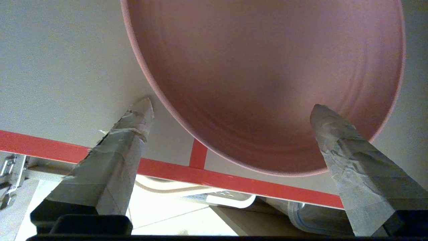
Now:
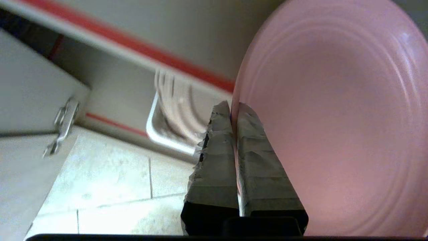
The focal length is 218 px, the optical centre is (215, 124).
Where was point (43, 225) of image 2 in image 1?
out of view
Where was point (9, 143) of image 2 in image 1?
out of view
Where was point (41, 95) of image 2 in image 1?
out of view
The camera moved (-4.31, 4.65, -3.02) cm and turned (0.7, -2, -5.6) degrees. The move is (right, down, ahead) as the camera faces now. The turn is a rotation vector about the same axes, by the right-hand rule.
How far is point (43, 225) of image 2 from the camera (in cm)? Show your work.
Match in image 1: out of view, so can't triangulate
Estimated depth ≈ 52.0 cm
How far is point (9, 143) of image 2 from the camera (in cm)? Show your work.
Match in image 1: out of view, so can't triangulate
Estimated depth ≈ 25.8 cm
